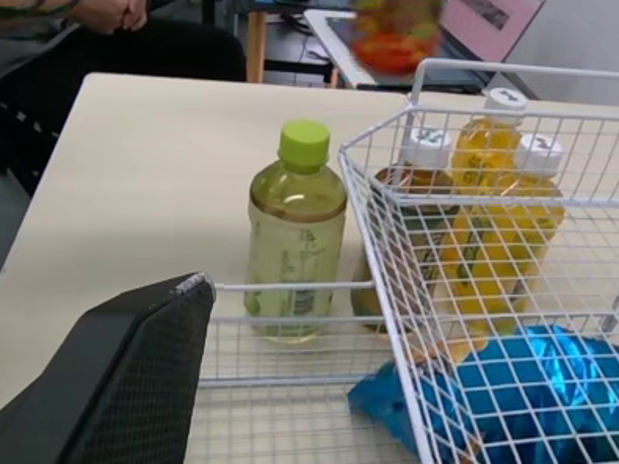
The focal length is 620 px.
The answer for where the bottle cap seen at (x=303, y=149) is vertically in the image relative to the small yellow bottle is up.
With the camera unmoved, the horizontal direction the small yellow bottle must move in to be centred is left.
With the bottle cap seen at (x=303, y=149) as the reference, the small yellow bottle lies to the right in the picture.
